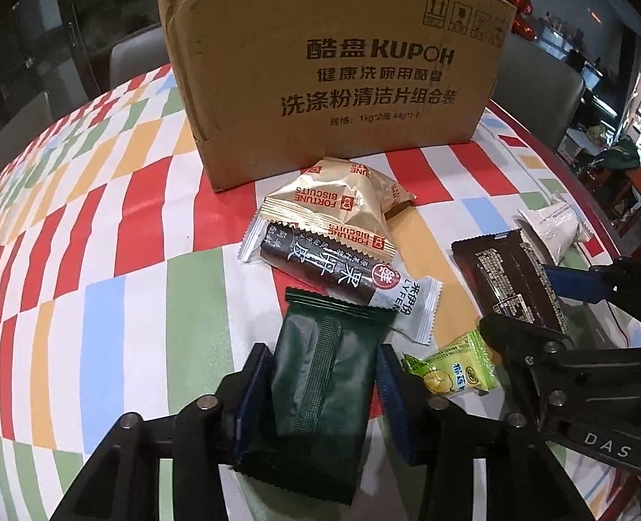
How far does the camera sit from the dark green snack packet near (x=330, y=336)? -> Approx. 11.2 cm.
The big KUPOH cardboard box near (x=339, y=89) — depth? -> Approx. 14.1 cm.
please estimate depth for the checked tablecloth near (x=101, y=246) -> Approx. 15.7 cm.
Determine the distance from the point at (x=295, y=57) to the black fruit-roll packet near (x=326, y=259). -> Approx. 10.9 cm.
